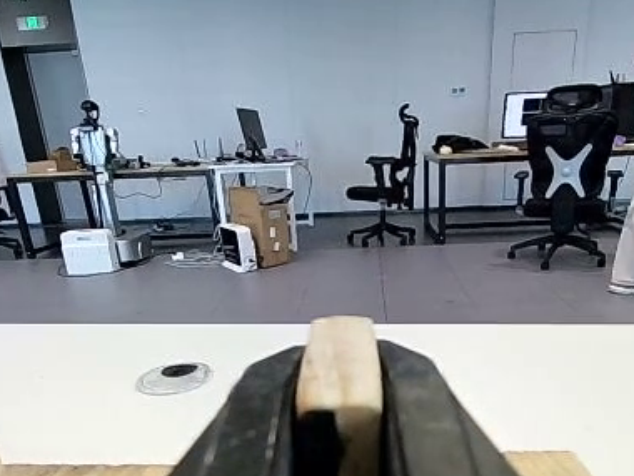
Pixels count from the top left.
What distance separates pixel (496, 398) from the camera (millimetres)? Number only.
341
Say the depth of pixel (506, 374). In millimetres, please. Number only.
370
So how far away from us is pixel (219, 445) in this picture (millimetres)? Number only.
65
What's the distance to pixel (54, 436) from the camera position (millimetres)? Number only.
342
